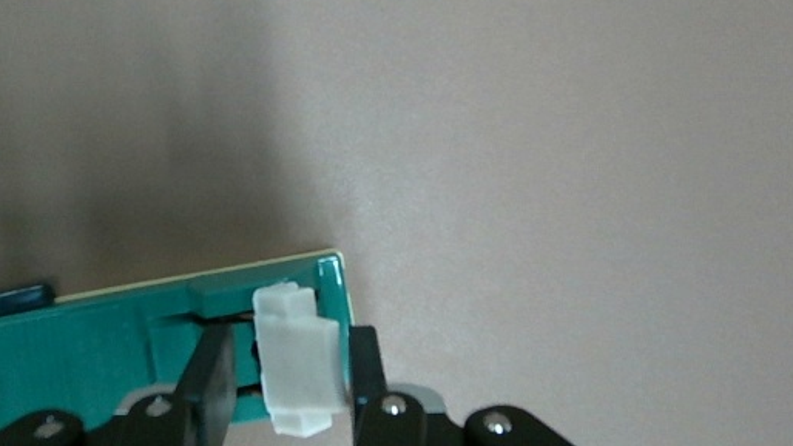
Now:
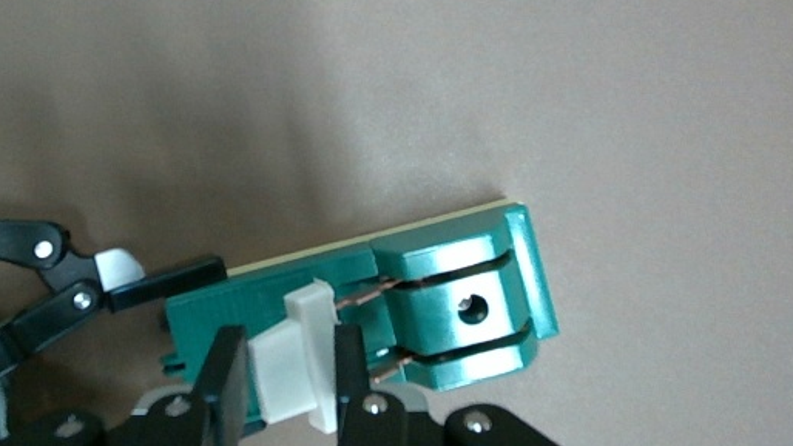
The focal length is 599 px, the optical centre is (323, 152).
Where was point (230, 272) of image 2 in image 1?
[56, 299]
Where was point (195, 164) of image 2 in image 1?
[41, 192]
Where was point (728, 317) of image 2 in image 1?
[531, 372]
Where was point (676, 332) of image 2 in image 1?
[483, 384]
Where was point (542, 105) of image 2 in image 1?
[375, 164]
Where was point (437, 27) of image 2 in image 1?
[284, 83]
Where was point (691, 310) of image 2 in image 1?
[498, 365]
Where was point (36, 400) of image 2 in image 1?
out of view
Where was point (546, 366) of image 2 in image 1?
hidden
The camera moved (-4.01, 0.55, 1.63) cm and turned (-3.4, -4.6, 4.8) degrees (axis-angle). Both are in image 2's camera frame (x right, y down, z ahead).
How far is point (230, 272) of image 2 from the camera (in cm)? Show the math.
Match in image 1: (56, 299)
Lens distortion: small
Without the rotation = (56, 299) rotated by (3.4, 4.6, -4.8) degrees = (126, 277)
Shift in x = 126 - 230 = -104 px
Pixels from centre = 126 - 323 = -197 px
Depth = (focal length · move right - pixels from centre · move ahead) / shift = (599 · (-4.01) - (-197) · 1.63) / (-104) = (-2401.99 - (-321.11)) / (-104) = -2080.88 / (-104) = 20.0 cm
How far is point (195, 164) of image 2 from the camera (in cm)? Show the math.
Match in image 1: (41, 192)
Lens distortion: small
Without the rotation = (41, 192) rotated by (3.4, 4.6, -4.8) degrees = (101, 176)
Shift in x = 101 - 195 = -94 px
Pixels from centre = 101 - 323 = -222 px
Depth = (focal length · move right - pixels from centre · move ahead) / shift = (599 · (-4.01) - (-222) · 1.63) / (-94) = (-2401.99 - (-361.86)) / (-94) = -2040.13 / (-94) = 21.7 cm
